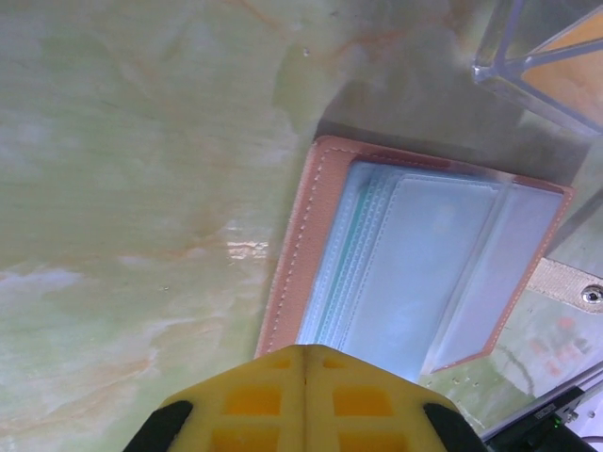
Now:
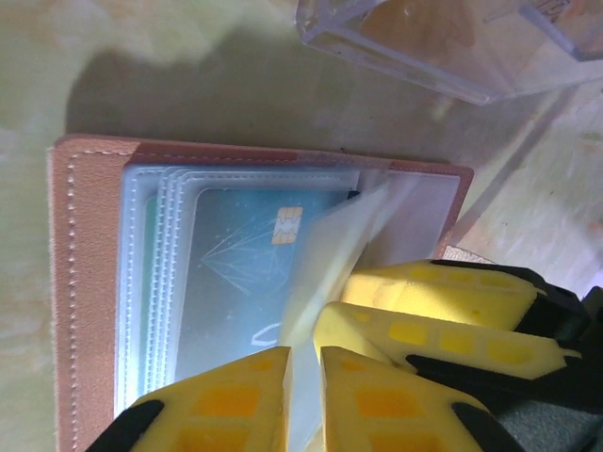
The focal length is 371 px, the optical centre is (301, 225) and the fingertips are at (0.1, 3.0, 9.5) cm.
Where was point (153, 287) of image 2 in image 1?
[347, 257]
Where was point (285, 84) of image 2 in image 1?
[454, 112]
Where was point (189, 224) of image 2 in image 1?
[385, 210]
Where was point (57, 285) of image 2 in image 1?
[287, 246]
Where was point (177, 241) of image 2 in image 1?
[375, 222]
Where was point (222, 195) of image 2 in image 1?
[408, 193]
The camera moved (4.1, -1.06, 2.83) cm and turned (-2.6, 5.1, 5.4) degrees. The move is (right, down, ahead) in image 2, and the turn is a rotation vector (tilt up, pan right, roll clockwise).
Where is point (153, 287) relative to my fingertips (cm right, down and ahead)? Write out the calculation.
Same point in image 1: (347, 257)
Lens distortion: small
Corrected for the turn = (347, 257) rotated by (2.6, -5.1, -5.4) degrees = (316, 237)
Disparity in x = 316 − 153 = 163 px
Pixels from centre = 316 − 301 = 15 px
Depth = (focal length × move right − pixels from centre × move ahead) / disparity = (371 × 4.1 − 15 × 2.83) / 163 = (1521.1 − 42.45) / 163 = 1478.65 / 163 = 9.1 cm
Right of the camera = (x − centre x) × depth / focal length = (153 − 301) × 9.1 / 371 = -3.6 cm
Down from the camera = (y − centre y) × depth / focal length = (287 − 225) × 9.1 / 371 = 1.5 cm
From the fingertips = (right, down, depth) − fingertips = (-3.6, 1.5, 9.1) − (0.1, 3.0, 9.5) = (-3.7, -1.5, -0.4) cm
Between the fingers? maybe
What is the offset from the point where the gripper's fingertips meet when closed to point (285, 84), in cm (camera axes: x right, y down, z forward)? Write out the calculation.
Same point in image 1: (454, 112)
Lens distortion: small
Corrected for the turn = (454, 112) rotated by (2.6, -5.1, -5.4) degrees = (407, 85)
Disparity in x = 407 − 285 = 122 px
Pixels from centre = 407 − 301 = 106 px
Depth = (focal length × move right − pixels from centre × move ahead) / disparity = (371 × 4.1 − 106 × 2.83) / 122 = (1521.1 − 299.98) / 122 = 1221.12 / 122 = 10.0 cm
Right of the camera = (x − centre x) × depth / focal length = (285 − 301) × 10.0 / 371 = -0.4 cm
Down from the camera = (y − centre y) × depth / focal length = (84 − 225) × 10.0 / 371 = -3.8 cm
From the fingertips = (right, down, depth) − fingertips = (-0.4, -3.8, 10.0) − (0.1, 3.0, 9.5) = (-0.5, -6.8, 0.5) cm
Between the fingers? no
